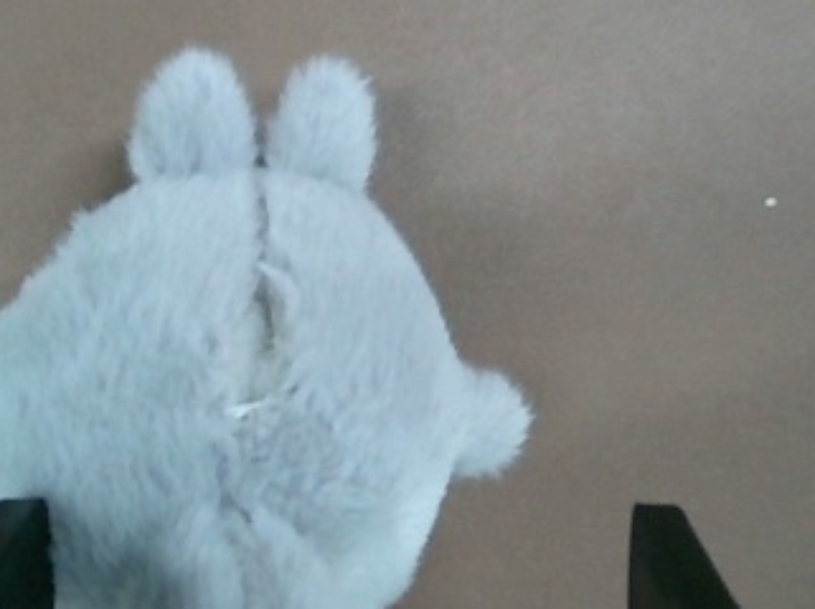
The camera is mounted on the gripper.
Operator: Robot, how far are your fingertips from the toy at [229, 409]? Answer in a sentence.
Robot: The separation between the fingertips and the toy at [229, 409] measures 3.7 cm.
